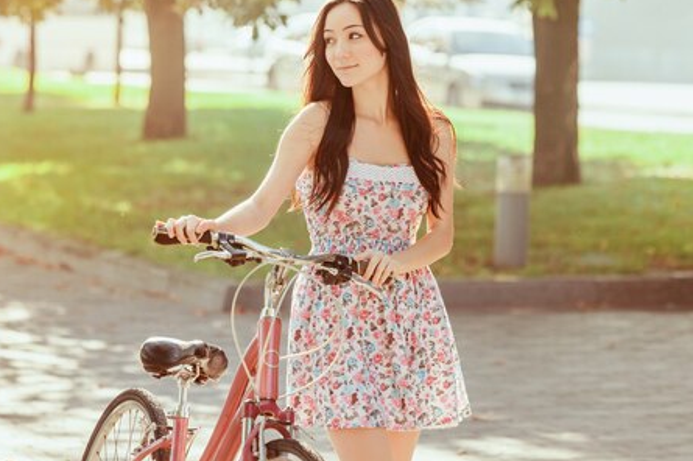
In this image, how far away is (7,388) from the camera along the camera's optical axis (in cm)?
984

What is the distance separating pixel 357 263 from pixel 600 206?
13849 millimetres

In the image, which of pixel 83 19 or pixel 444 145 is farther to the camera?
pixel 83 19

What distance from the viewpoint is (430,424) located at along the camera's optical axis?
513 cm

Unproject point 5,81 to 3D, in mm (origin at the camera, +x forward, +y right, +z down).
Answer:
(46378, -7423, -3238)

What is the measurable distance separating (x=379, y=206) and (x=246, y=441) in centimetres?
77

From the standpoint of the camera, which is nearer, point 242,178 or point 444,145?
point 444,145

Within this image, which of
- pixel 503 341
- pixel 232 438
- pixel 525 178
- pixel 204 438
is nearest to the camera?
pixel 232 438

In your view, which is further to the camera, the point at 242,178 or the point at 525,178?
the point at 242,178

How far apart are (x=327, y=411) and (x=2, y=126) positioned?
26215 mm

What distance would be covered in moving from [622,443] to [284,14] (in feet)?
33.7

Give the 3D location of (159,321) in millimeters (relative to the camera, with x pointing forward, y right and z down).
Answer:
(12423, -1090, 531)

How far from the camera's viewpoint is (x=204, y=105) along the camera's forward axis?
113 ft

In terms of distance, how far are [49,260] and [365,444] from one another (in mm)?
10825

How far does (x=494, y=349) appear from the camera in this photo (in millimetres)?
11559

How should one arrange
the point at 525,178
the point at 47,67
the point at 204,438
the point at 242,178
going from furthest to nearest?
the point at 47,67, the point at 242,178, the point at 525,178, the point at 204,438

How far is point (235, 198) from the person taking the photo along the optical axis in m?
19.9

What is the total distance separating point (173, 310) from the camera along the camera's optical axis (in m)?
13.0

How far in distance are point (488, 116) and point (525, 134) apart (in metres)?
4.22

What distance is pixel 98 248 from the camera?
50.8ft

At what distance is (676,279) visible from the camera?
13.9 m

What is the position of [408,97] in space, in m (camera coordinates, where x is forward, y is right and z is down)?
(5.27, 0.15, -0.33)

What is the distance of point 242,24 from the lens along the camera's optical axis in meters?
19.1
